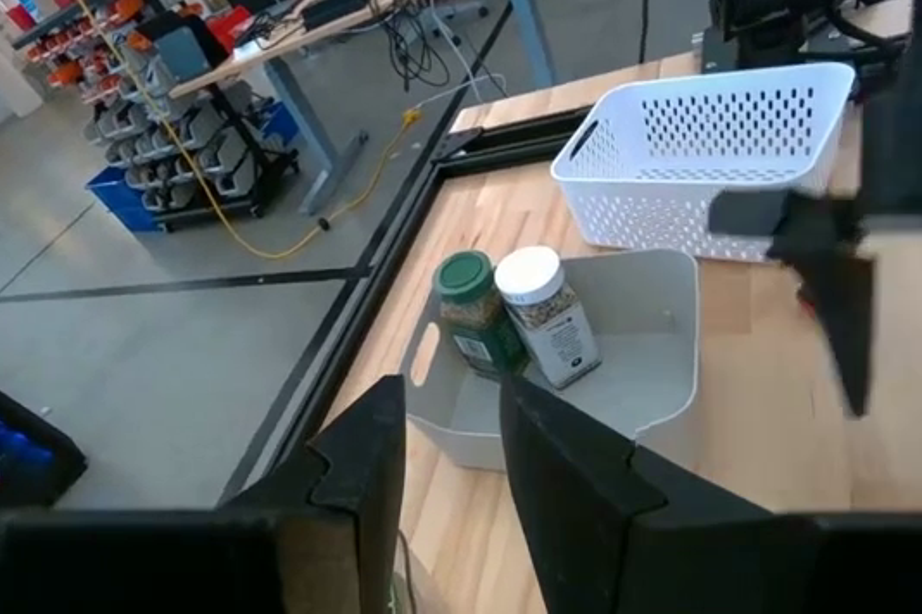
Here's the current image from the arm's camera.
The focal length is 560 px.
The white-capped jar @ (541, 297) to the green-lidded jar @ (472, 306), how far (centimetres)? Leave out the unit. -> 5
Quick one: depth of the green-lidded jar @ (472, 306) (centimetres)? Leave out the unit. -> 40
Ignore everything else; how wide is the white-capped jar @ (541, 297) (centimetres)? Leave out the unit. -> 4
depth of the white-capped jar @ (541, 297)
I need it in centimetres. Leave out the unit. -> 36
